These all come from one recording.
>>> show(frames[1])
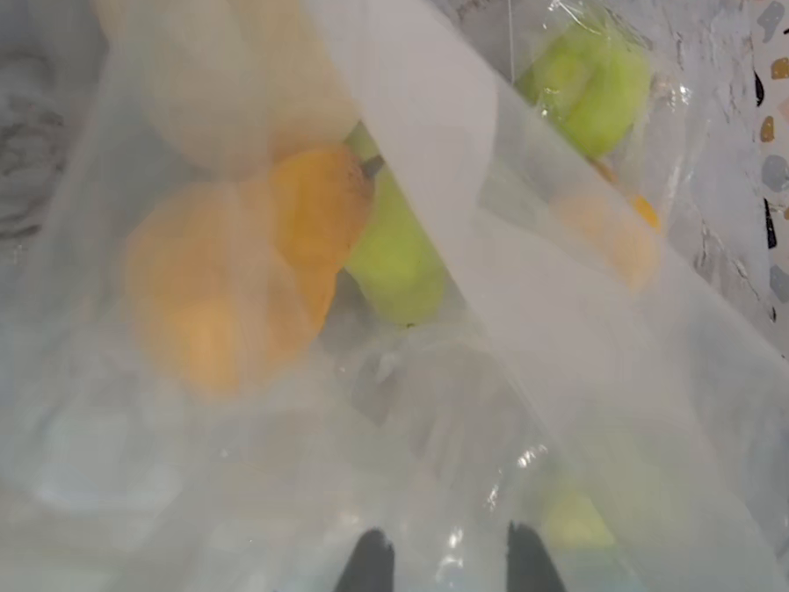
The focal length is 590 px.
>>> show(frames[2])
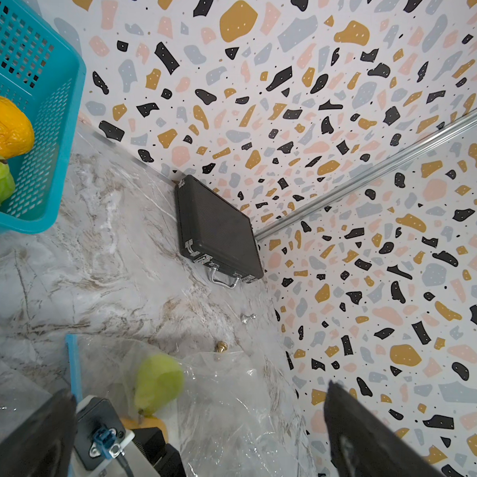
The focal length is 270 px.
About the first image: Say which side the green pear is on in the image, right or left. Right
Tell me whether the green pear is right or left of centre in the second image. Left
